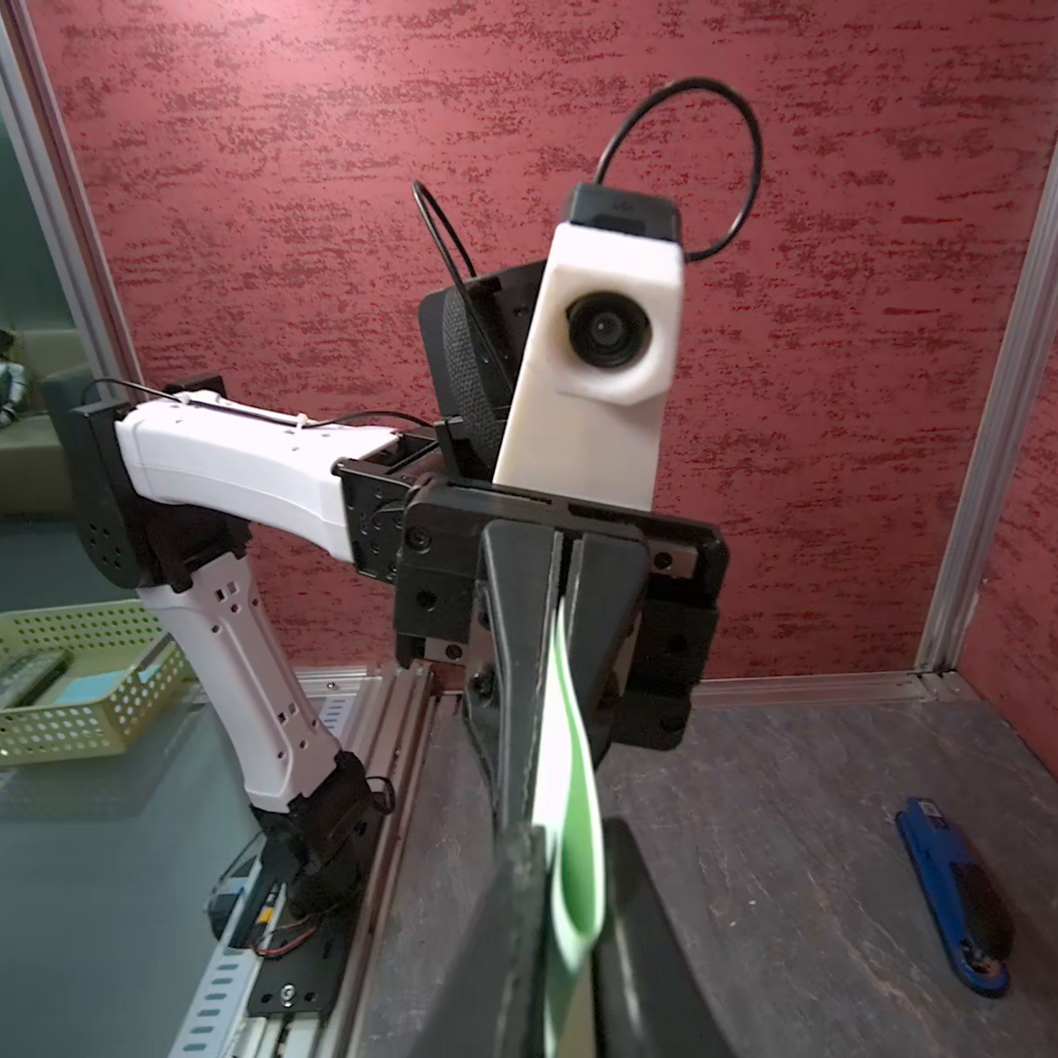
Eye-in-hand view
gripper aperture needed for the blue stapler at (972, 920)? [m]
Approximately 0.056 m.

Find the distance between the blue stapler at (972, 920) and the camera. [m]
Close to 0.485 m.

